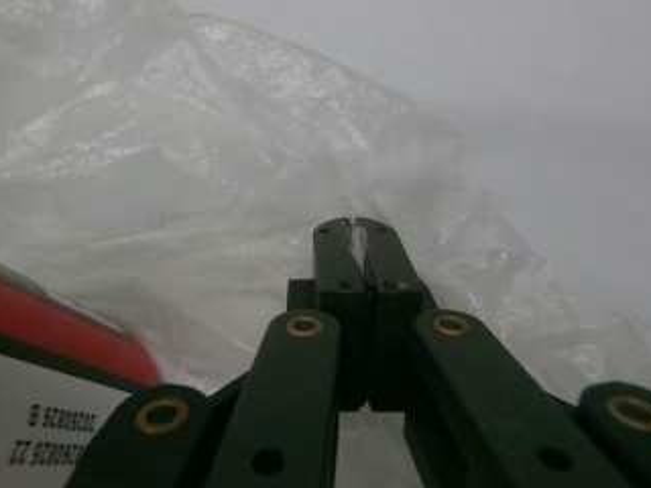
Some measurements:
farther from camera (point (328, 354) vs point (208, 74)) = point (208, 74)
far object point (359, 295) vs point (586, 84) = point (586, 84)
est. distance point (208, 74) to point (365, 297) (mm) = 129
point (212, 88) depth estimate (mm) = 171
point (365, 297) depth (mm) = 82
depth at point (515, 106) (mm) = 133
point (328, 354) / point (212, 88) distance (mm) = 136
